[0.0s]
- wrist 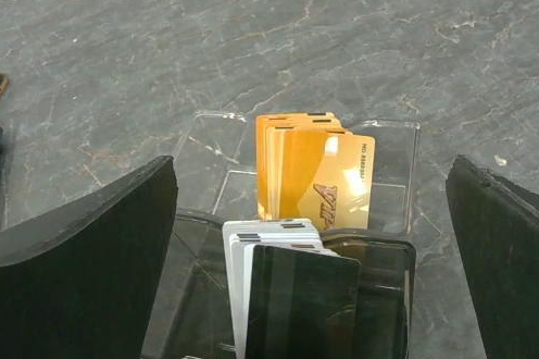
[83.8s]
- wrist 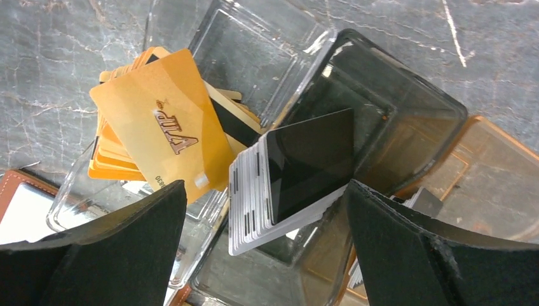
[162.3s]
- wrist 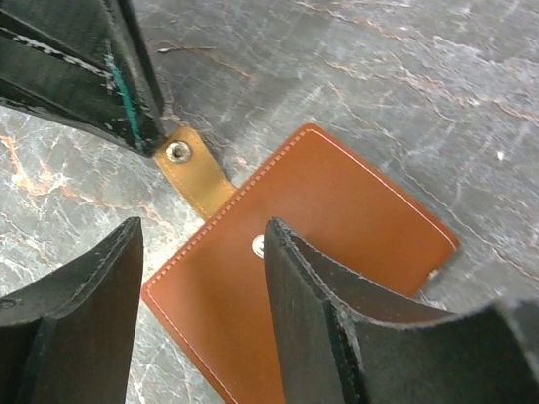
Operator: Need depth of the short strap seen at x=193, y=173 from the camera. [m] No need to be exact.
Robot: 0.19
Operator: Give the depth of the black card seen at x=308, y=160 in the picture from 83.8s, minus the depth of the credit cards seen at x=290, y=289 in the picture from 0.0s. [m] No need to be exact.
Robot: -0.09
